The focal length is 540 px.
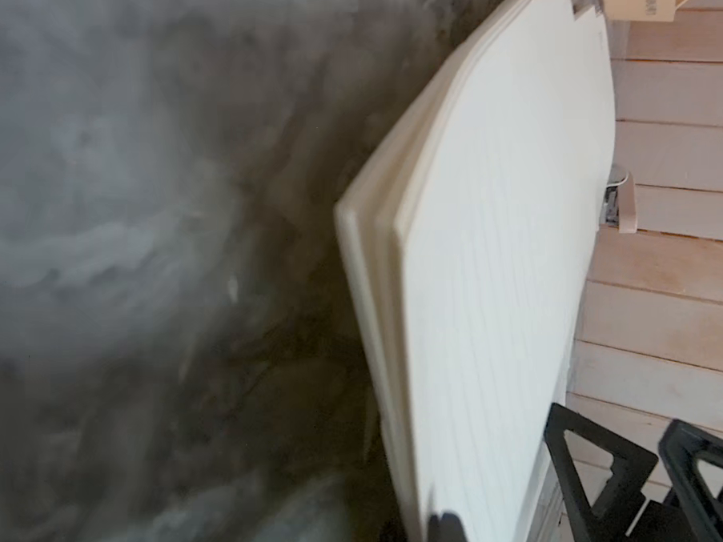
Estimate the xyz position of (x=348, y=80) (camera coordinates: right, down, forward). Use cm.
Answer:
(-0.2, -3.3, 10.0)

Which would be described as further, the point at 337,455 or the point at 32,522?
the point at 337,455

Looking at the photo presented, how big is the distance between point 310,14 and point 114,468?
0.220 feet

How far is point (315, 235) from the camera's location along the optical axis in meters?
0.099

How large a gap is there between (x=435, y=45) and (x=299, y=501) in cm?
10.1

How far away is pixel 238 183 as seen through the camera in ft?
0.263

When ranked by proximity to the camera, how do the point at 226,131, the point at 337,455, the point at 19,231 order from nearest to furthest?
the point at 19,231
the point at 226,131
the point at 337,455

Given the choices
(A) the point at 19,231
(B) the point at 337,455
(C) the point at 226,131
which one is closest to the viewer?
(A) the point at 19,231

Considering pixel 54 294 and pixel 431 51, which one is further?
pixel 431 51

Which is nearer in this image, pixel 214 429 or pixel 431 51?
pixel 214 429

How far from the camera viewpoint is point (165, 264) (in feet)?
0.235

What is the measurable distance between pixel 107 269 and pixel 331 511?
7.9 cm

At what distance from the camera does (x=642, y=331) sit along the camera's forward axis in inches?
24.36

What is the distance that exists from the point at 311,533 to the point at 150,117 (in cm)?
8.6

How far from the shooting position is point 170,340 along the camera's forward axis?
7.5 centimetres

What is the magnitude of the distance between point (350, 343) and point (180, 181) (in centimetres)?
5.7

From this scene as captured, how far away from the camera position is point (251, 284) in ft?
0.284

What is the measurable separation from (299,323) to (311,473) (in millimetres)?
32

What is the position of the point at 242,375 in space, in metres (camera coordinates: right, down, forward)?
(-0.018, 0.015, 0.089)

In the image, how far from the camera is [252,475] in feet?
0.313

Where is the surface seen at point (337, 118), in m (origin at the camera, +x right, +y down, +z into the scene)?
(-0.004, -0.026, 0.098)

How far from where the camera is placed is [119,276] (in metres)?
0.066

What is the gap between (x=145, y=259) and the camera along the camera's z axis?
6.9 cm
